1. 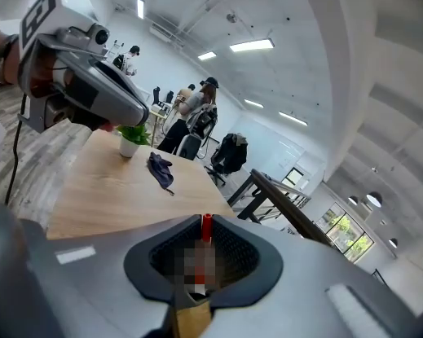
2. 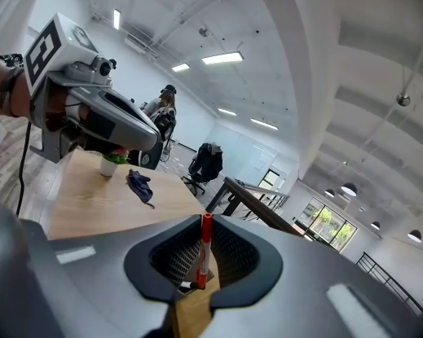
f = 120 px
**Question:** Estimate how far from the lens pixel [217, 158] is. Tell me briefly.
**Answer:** Close to 2.12 metres.

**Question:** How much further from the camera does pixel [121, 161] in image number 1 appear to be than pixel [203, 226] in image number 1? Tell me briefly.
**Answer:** The gap is 0.36 metres.

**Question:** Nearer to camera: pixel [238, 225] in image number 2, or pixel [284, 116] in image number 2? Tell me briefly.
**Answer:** That would be pixel [238, 225] in image number 2.

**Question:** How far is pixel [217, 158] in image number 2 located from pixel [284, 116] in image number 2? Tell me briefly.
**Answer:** Approximately 3.48 metres.

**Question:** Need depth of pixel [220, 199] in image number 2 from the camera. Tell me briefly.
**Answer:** Approximately 0.92 metres.

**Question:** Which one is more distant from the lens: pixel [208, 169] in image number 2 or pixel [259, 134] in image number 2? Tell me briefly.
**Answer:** Probably pixel [259, 134] in image number 2.

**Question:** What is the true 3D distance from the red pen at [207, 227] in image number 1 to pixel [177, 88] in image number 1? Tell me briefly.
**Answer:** Approximately 5.49 metres.

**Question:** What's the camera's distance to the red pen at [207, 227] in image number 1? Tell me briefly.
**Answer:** It's about 0.11 metres away.

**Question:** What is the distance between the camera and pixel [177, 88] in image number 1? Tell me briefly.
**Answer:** Looks like 4.26 metres.

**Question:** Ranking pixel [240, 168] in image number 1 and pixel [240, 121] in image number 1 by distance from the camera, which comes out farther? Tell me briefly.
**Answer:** Pixel [240, 121] in image number 1 is further.

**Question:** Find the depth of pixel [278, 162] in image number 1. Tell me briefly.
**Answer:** Roughly 4.38 metres from the viewpoint.

